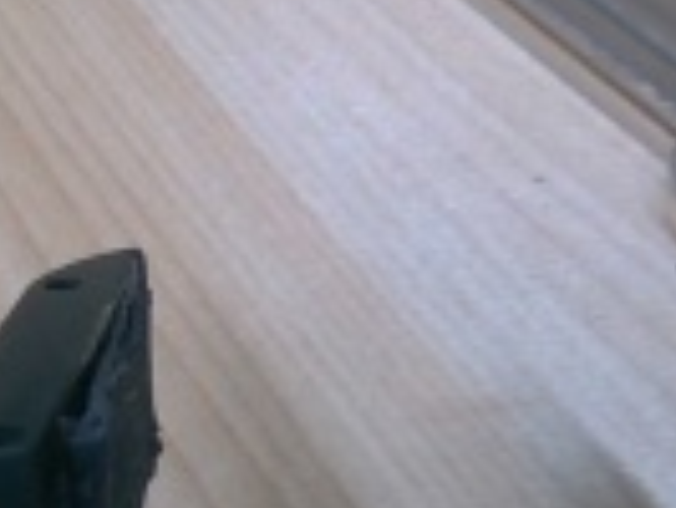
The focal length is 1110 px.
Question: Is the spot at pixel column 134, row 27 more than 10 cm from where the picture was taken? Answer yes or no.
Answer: yes

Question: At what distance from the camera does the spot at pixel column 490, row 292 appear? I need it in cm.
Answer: around 12.9 cm

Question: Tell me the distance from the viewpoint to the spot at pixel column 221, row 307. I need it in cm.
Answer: around 13.0 cm

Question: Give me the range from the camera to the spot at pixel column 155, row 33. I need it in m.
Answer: around 0.152 m

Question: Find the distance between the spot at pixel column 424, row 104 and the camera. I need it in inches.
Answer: around 5.6 in

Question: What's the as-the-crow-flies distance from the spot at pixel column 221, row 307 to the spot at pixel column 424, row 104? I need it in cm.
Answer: around 3.8 cm

